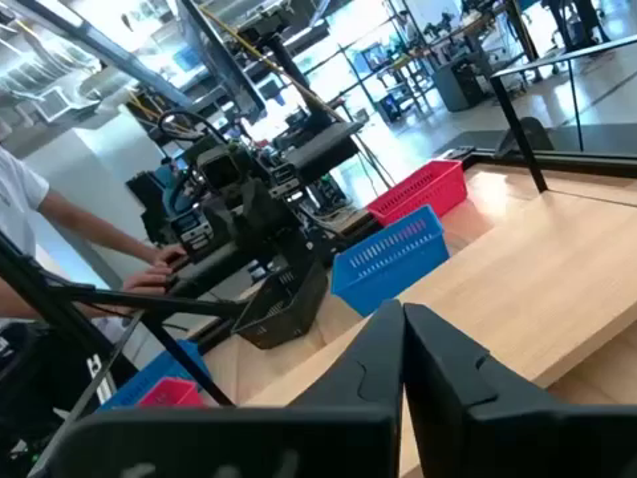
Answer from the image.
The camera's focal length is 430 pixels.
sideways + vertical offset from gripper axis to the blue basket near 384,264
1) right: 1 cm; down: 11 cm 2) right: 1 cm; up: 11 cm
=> 1
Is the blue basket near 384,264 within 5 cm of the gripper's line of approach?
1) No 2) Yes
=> 1
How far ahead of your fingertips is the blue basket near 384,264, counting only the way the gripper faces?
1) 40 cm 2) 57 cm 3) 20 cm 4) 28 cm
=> 4
